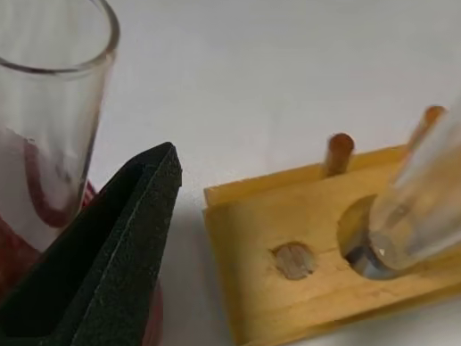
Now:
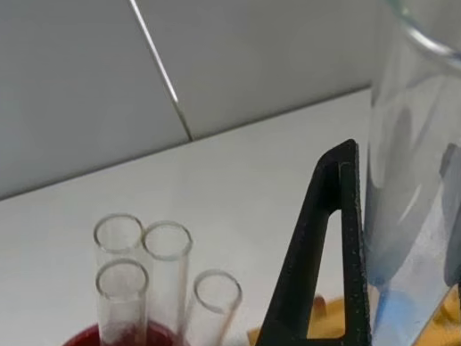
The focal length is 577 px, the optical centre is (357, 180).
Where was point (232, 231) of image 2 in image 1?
[184, 34]
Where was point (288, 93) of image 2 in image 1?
out of view
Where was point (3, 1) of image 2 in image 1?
out of view
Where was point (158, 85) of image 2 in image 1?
out of view
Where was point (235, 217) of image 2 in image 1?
[191, 13]
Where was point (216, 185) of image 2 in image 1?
out of view
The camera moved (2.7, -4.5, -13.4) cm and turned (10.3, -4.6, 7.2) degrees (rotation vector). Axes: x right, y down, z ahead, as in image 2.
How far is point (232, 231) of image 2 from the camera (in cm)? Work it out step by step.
In image 1: (184, 34)
Lens distortion: small
With the camera's turn undone = (184, 34) rotated by (-10.3, 4.6, -7.2) degrees = (227, 161)
Parallax in y = 161 - 231 = -70 px
Pixels from centre = 161 - 180 = -19 px
Depth = (focal length * move down - pixels from centre * move ahead) / parallax = (577 * (-4.5) - (-19) * (-13.4)) / (-70) = (-2596.5 - 254.6) / (-70) = -2851.1 / (-70) = 40.7 cm
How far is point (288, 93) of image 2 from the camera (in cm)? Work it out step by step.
In image 1: out of view, so can't triangulate
Estimated depth: about 43.0 cm
